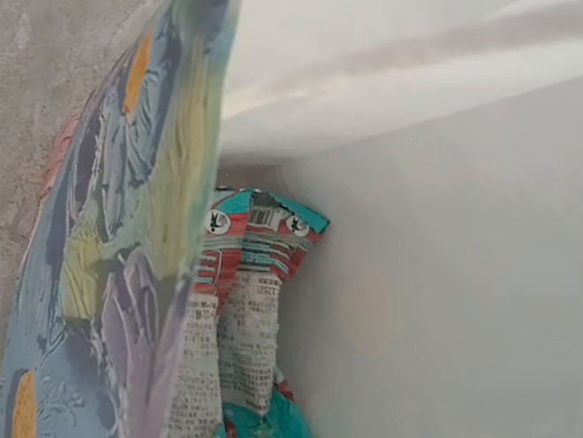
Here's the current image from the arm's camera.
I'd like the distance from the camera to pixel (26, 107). about 316 mm
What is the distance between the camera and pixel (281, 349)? about 322 mm
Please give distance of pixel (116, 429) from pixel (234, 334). about 194 mm
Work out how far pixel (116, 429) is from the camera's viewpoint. about 88 mm
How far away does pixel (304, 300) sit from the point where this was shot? about 317 mm
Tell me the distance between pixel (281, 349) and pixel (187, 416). about 81 mm
